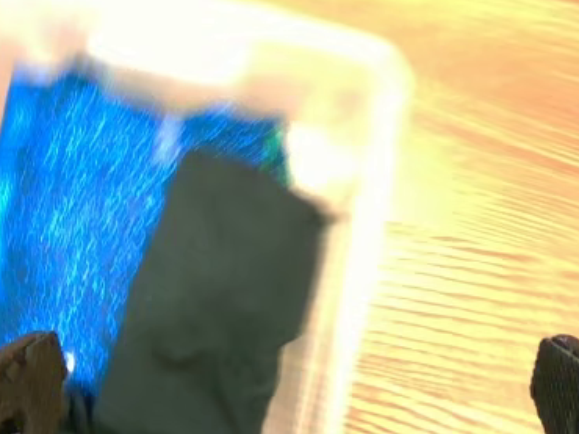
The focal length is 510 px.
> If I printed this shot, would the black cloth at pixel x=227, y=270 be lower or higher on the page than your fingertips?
Higher.
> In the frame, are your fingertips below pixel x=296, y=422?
No.
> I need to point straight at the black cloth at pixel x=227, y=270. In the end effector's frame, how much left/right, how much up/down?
Left: 4.3 cm, down: 10.7 cm.
